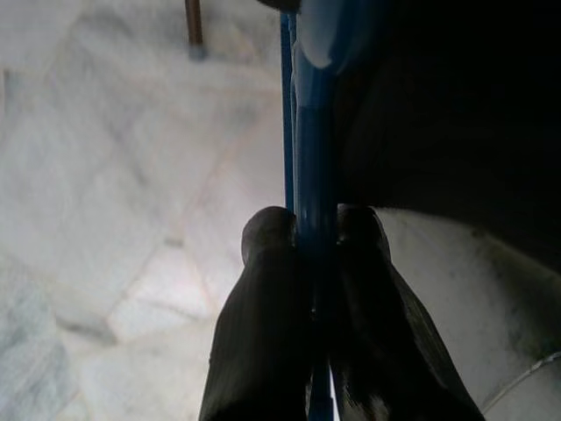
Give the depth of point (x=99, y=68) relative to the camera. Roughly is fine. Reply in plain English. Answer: 56 cm or so.
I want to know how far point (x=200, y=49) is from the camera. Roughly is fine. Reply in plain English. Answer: I'd say 54 cm.
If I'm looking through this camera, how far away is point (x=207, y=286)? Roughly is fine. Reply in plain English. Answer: I'd say 61 cm.
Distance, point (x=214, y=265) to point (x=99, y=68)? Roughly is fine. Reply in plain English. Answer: Straight line: 37 cm.
